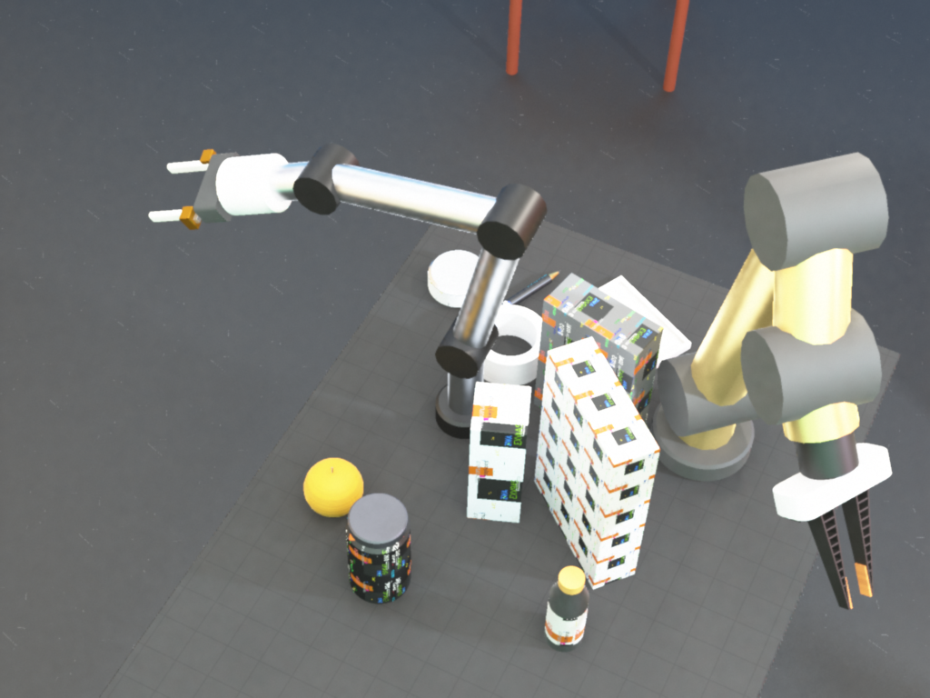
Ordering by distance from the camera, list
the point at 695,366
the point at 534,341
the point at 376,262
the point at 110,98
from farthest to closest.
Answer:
the point at 110,98 > the point at 376,262 > the point at 534,341 > the point at 695,366

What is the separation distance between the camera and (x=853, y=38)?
12.943ft

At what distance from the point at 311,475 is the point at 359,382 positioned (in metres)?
0.210

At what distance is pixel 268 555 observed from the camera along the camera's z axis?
199.4cm

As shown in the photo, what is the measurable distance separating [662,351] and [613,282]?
134 mm

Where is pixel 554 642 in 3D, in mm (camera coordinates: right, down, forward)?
(107, 352, 1908)

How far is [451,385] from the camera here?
2.059 m

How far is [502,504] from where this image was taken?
2003 millimetres

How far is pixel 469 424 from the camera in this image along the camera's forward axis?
2086 mm

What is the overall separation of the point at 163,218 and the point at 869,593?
38.53 inches

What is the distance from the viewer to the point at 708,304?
226.9 cm

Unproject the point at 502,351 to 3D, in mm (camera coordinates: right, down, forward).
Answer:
(52, 3, 2206)

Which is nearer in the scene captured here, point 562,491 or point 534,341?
point 562,491

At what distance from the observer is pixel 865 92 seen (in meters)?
3.823

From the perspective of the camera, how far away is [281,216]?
3.526 m

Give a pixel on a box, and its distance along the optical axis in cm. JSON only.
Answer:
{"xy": [498, 451], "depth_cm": 191.3}

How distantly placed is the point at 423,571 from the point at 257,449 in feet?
3.959

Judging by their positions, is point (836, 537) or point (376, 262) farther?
point (376, 262)
